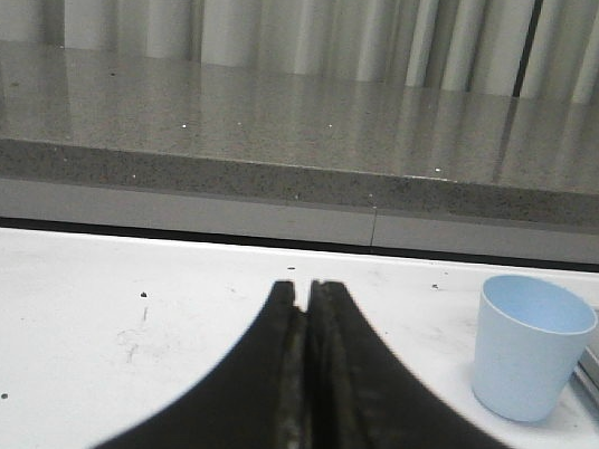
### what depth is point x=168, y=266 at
543 mm

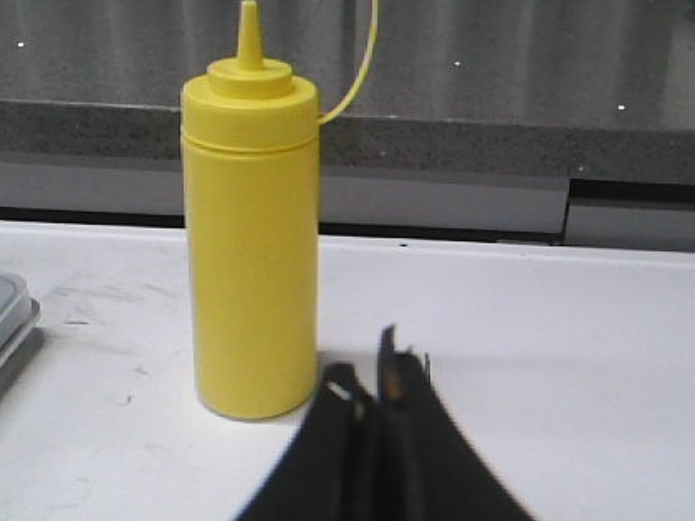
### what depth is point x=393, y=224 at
609 mm

